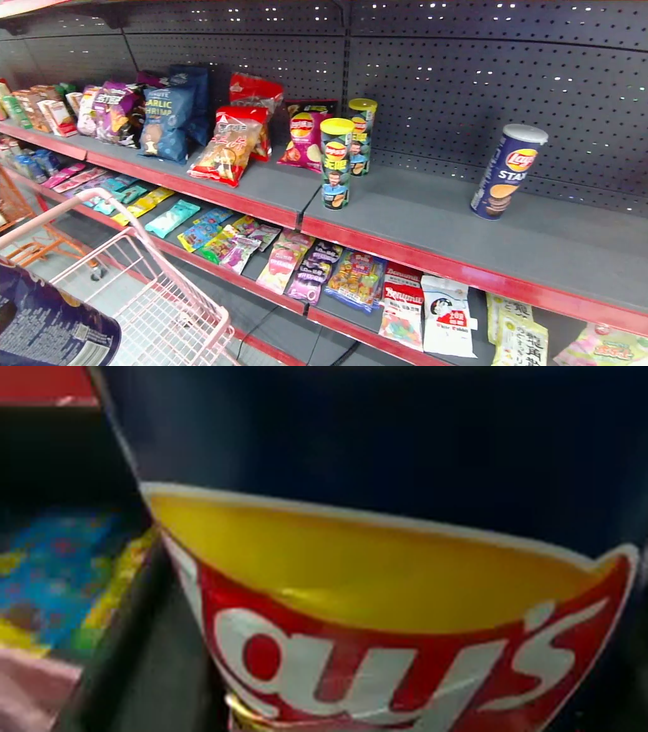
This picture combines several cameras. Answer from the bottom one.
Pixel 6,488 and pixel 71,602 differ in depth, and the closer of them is pixel 71,602.
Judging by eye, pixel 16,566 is 97.0 centimeters from the camera.
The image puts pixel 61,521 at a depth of 103.0 centimeters.
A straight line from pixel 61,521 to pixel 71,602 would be 14.3 centimeters long.
